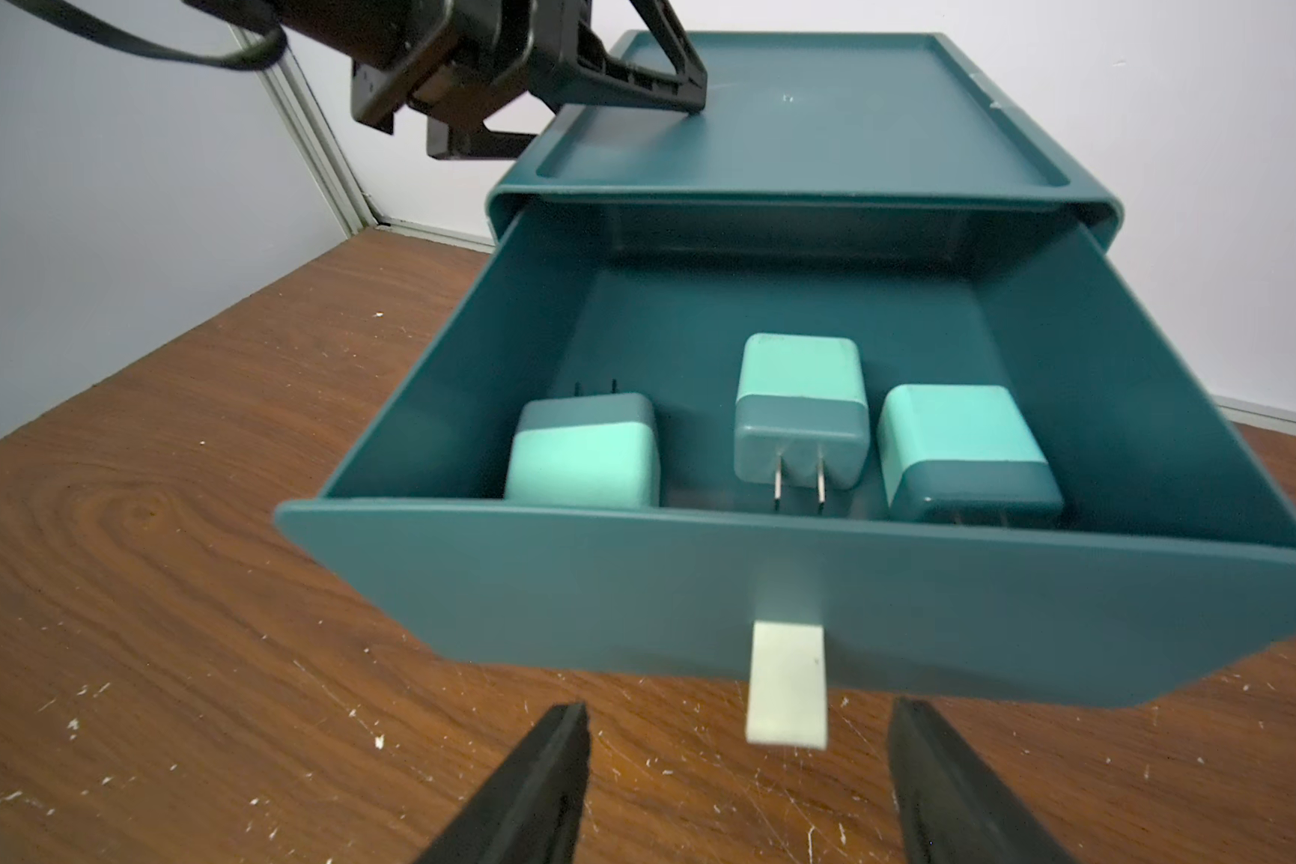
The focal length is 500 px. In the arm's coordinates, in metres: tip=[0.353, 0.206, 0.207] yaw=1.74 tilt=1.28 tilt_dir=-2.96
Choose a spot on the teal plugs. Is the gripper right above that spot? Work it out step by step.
Teal plugs: pixel (802, 406)
Where the gripper would land: (737, 741)
Error right in the picture ≈ 0.022 m
Error up in the picture ≈ 0.087 m
Picture right, in the arm's axes = (cos(yaw), sin(yaw)) = (cos(1.74), sin(1.74)) = (-0.168, 0.986)
Picture up, in the arm's axes = (-sin(yaw), cos(yaw)) = (-0.986, -0.168)
Move = error right * picture right + error up * picture up = 0.022 * (-0.168, 0.986) + 0.087 * (-0.986, -0.168) = (-0.089, 0.007) m
New position = tip + move = (0.353, 0.206) + (-0.089, 0.007) = (0.264, 0.213) m
Length of the move = sqrt((-0.089)^2 + 0.007^2) = 0.089 m
Lined up (within 0.02 m)? 0.089 >= 0.02, so no
